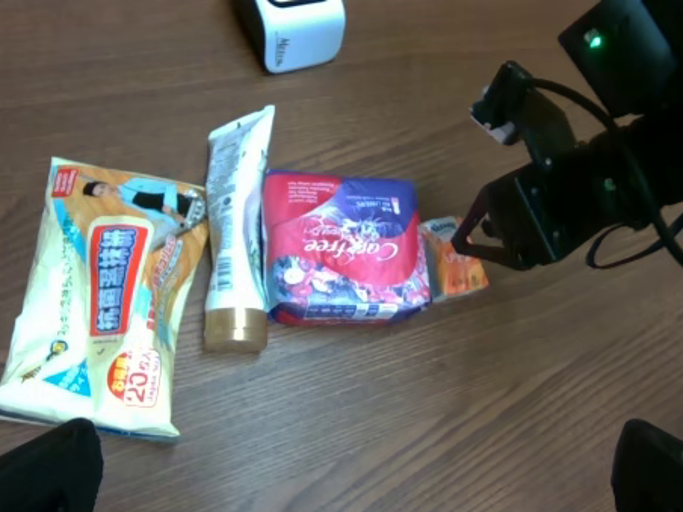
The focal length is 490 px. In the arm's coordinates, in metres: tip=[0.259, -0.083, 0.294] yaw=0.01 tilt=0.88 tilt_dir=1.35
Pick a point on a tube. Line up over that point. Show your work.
Tube: at (234, 330)
Spot straight below the gripper: (237, 469)
Error right in the picture ~ -0.013 m
Error up in the picture ~ 0.093 m
Picture right, in the arm's axes = (cos(yaw), sin(yaw)) = (cos(0.01), sin(0.01)) = (1.000, 0.010)
Picture up, in the arm's axes = (-sin(yaw), cos(yaw)) = (-0.010, 1.000)
Move = error right * picture right + error up * picture up = -0.013 * (1.000, 0.010) + 0.093 * (-0.010, 1.000) = (-0.014, 0.093) m
Goal = tip + move = (0.259, -0.083) + (-0.014, 0.093) = (0.245, 0.010) m
Length of the move = sqrt((-0.014)**2 + 0.093**2) = 0.094 m
Lined up before the move (within 0.02 m)? 0.094 >= 0.02, so no
